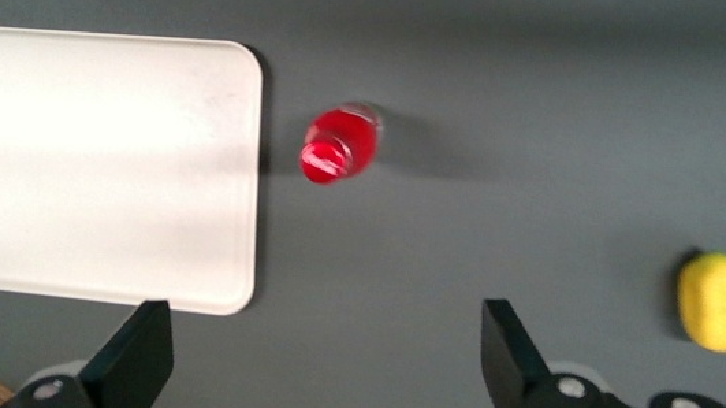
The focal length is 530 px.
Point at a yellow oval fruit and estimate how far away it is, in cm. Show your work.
Pixel: (717, 301)
Endpoints: (718, 252), (718, 351)
Span in pixels = 351 − 252 = 99 px
True span ≈ 8.3 cm
Distance = focal length × true span / span in pixels = 530 × 8.3 / 99 = 44.4 cm
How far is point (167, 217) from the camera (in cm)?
51.7
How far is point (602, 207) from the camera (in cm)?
48.2
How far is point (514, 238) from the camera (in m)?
0.492
